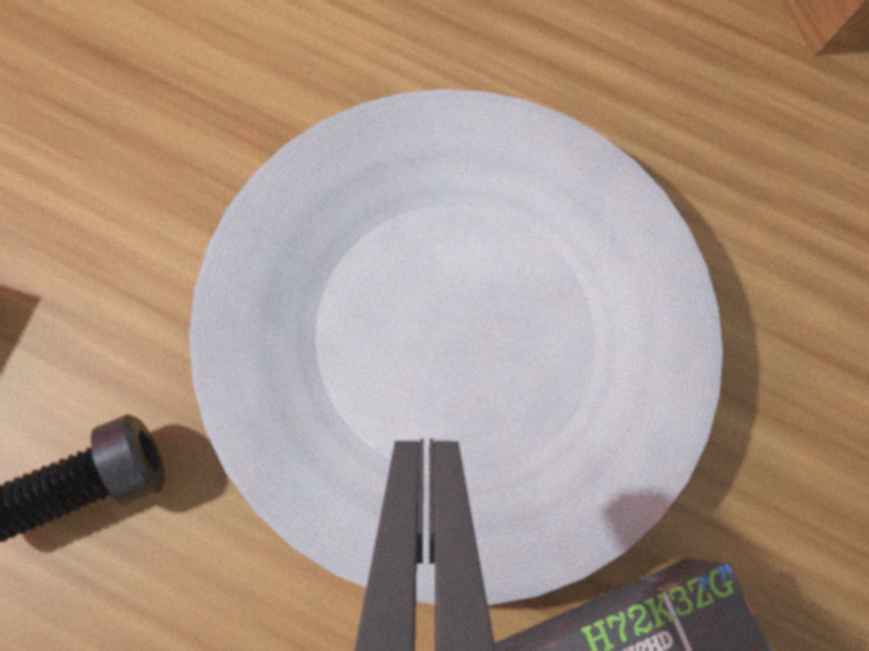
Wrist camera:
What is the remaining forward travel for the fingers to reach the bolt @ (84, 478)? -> roughly 1.3 in
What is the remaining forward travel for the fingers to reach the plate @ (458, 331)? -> roughly 3.2 in
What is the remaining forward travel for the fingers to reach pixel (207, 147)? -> roughly 5.1 in
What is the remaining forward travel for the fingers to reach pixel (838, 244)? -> roughly 4.6 in
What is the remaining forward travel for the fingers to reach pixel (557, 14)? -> roughly 7.0 in
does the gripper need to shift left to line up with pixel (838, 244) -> no
